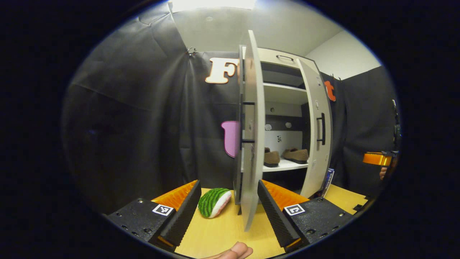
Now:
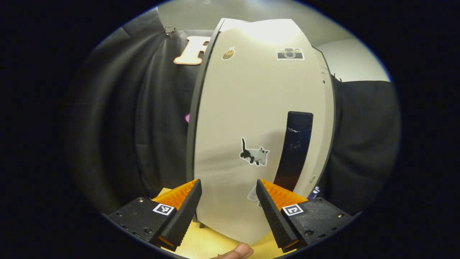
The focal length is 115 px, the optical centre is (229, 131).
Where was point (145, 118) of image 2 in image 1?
[187, 126]
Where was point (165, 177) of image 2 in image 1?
[203, 175]
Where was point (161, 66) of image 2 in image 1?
[194, 84]
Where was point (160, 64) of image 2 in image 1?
[192, 83]
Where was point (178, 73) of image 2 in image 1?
[211, 90]
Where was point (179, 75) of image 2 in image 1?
[211, 91]
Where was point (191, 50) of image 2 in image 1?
[217, 70]
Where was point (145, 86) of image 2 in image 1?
[184, 101]
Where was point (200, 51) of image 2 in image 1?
[224, 72]
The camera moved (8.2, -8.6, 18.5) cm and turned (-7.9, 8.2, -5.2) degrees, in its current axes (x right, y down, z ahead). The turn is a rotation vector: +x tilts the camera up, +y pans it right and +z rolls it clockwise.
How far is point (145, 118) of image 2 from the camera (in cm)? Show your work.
Same point in image 1: (187, 126)
Lens distortion: too large to triangulate
Estimated depth: about 52.0 cm
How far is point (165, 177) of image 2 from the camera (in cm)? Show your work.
Same point in image 1: (203, 175)
Lens distortion: too large to triangulate
Estimated depth: about 62.7 cm
